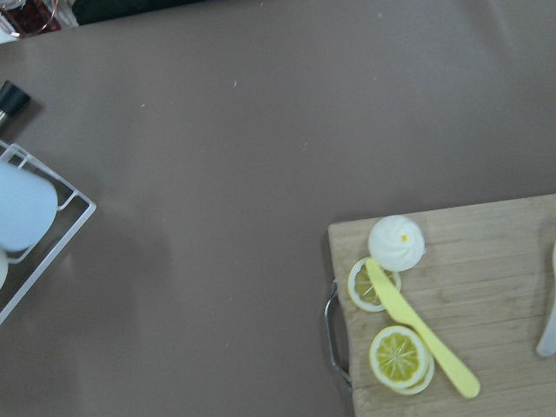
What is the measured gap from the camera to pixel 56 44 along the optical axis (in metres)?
0.533

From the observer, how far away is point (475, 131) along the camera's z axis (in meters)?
0.504

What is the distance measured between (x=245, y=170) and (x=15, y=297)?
295 mm

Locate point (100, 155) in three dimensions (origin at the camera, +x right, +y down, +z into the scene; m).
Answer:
(-0.218, -0.069, 0.495)

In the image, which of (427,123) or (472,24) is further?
(472,24)

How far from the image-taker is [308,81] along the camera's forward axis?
1.708ft

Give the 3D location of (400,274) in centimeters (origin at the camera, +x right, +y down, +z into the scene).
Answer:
(13.5, 7.0, 44.4)

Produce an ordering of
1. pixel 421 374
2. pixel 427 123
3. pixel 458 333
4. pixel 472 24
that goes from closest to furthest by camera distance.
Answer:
pixel 421 374
pixel 458 333
pixel 427 123
pixel 472 24

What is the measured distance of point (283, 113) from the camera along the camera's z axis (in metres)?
0.509

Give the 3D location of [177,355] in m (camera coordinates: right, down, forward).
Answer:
(-0.109, 0.157, 0.438)

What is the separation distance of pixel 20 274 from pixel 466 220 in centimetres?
51.3

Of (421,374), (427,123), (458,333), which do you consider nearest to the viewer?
(421,374)

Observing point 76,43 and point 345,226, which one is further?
point 76,43

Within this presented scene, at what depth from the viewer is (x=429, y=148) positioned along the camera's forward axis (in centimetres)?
49.8

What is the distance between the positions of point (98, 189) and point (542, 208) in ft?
1.713

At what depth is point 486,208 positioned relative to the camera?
0.467m

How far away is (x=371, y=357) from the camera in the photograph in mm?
408

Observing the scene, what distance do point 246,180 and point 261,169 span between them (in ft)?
0.073

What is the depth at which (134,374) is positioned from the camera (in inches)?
17.04

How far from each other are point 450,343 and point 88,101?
0.515 m

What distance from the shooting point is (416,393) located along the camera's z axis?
41.3 cm

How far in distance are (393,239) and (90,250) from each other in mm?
340

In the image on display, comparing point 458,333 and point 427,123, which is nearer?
point 458,333
